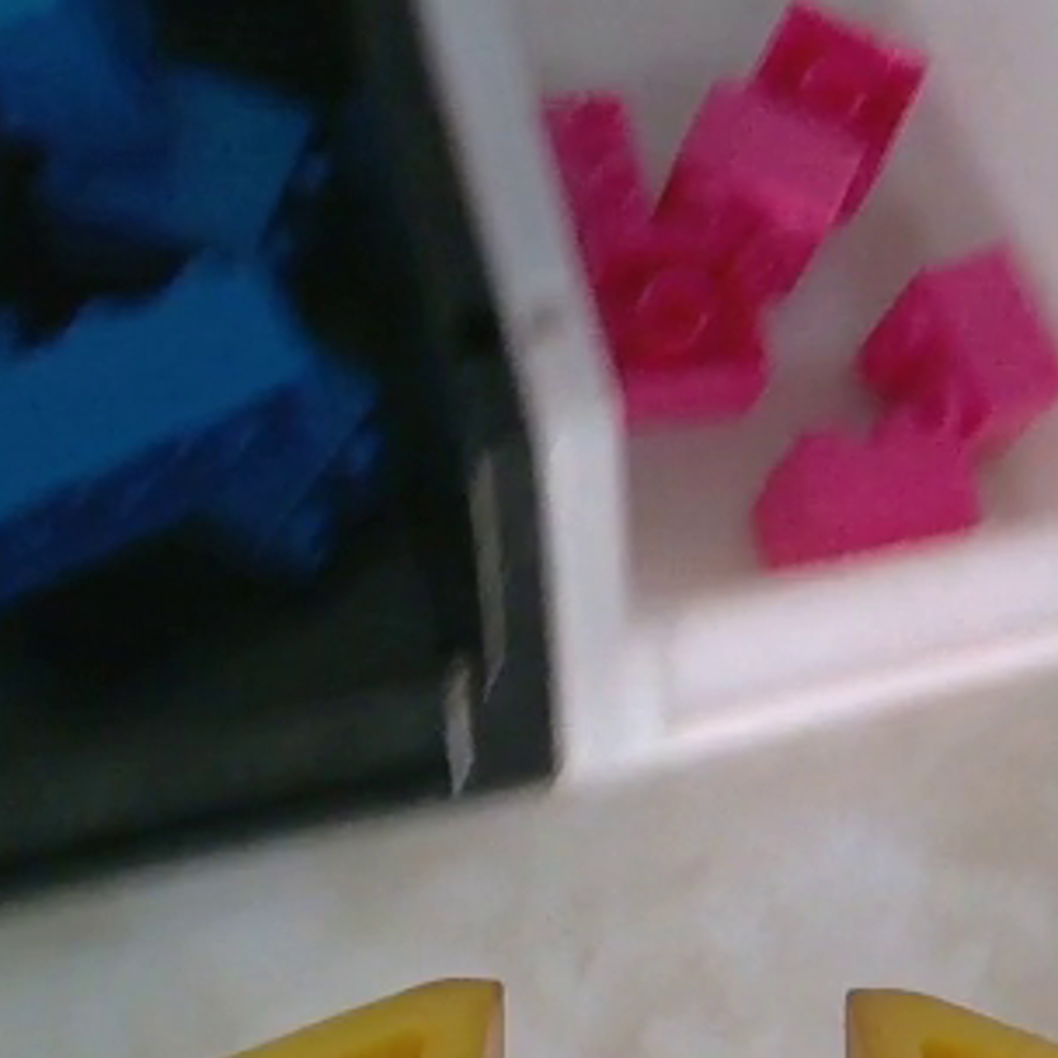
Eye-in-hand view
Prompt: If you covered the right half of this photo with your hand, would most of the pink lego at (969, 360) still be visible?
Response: no

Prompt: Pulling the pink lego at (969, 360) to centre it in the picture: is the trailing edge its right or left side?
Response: right

